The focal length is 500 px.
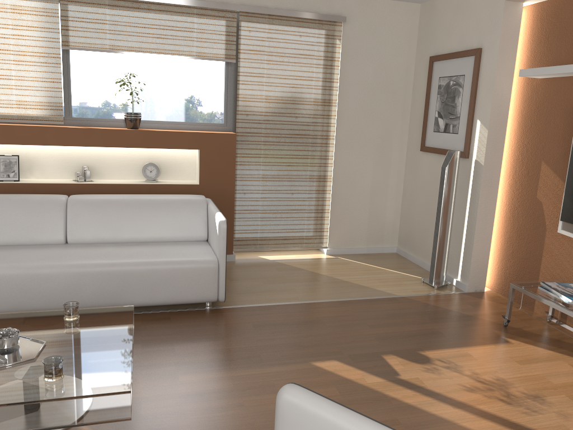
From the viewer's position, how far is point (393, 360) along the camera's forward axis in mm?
2941

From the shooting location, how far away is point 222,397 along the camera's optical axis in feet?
8.12

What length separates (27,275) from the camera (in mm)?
3126

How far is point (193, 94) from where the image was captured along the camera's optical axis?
184 inches

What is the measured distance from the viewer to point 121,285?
3.30 metres

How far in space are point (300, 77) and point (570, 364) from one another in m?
3.16

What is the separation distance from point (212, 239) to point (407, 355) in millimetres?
1622

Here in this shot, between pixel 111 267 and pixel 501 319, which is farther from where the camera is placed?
pixel 501 319

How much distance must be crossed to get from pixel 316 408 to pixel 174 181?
3.62 m

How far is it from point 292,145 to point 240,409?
2.88 m

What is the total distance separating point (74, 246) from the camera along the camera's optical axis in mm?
3637

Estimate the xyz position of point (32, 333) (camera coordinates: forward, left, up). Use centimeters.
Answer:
(239, 122, -57)

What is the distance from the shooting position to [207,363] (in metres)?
2.80

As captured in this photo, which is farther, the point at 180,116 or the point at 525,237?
the point at 180,116

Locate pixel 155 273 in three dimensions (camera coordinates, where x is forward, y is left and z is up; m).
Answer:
(3.35, 0.89, -0.39)

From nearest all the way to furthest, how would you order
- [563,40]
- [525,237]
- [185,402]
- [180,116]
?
1. [185,402]
2. [563,40]
3. [525,237]
4. [180,116]

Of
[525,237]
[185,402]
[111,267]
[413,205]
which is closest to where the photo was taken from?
[185,402]

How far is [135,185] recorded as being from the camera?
436cm

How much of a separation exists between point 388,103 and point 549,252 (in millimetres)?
2114

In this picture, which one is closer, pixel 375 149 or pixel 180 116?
pixel 180 116

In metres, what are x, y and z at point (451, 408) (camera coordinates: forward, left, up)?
(2.48, -0.83, -0.96)

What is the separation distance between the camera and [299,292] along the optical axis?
398 cm

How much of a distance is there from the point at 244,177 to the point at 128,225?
1.28m
